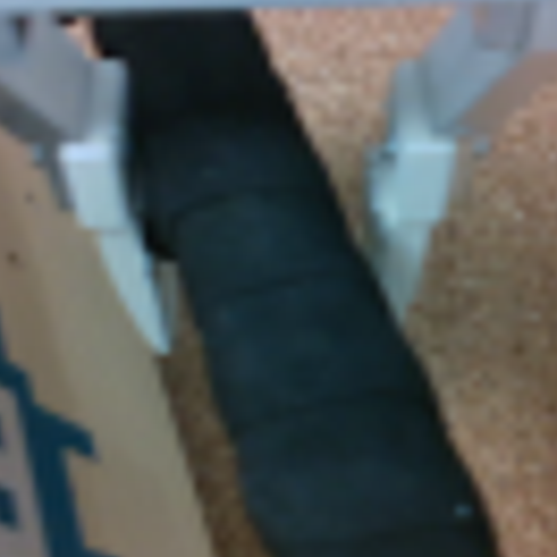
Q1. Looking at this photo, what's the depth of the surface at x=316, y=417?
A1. ~127 millimetres

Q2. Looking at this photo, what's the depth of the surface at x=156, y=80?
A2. ~156 millimetres

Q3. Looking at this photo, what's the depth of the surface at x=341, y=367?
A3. ~131 millimetres

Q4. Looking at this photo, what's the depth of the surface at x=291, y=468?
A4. ~124 millimetres

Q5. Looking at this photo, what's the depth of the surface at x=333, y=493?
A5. ~122 millimetres

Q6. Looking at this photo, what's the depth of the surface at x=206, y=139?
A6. ~149 millimetres

